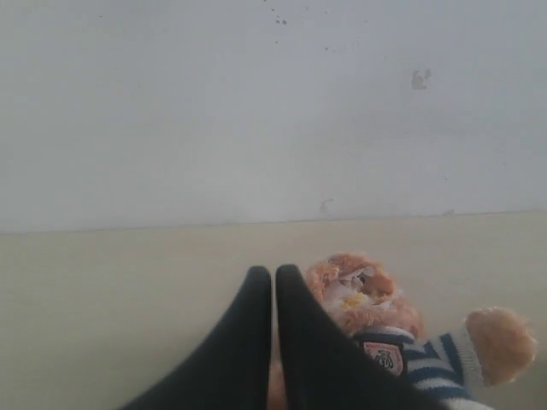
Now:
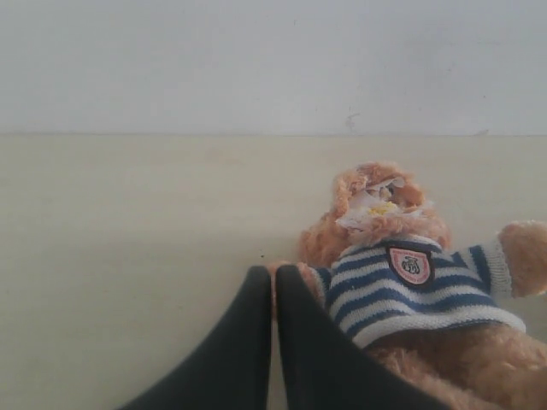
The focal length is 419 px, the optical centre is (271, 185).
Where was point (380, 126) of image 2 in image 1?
[352, 210]
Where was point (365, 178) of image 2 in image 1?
[336, 268]
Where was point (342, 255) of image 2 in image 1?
hidden
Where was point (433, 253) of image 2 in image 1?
[405, 344]
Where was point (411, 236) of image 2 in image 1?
[383, 327]
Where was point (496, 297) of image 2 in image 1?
[469, 387]
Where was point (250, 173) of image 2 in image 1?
[228, 263]
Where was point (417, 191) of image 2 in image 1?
[387, 280]
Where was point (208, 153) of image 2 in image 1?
[187, 243]
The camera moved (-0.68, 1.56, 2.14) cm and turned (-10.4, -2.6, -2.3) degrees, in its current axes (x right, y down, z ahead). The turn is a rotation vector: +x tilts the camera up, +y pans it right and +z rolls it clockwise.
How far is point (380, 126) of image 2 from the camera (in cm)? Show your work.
In image 1: (352, 210)
Lens distortion: small
Corrected for the turn = (352, 210) rotated by (10.4, 2.6, 2.3) degrees = (373, 137)
Disparity in y = 137 − 126 = 11 px
Pixels from centre = 137 − 185 = -48 px
Depth = (focal length × move down − pixels from centre × move ahead) ÷ disparity = (419 × 1.56 − (-48) × 2.14) ÷ 11 = (653.64 − (-102.72)) ÷ 11 = 756.36 ÷ 11 = 68.8 cm
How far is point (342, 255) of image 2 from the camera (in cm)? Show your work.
In image 1: hidden, so can't triangulate
Depth by eye ≈ 33.1 cm
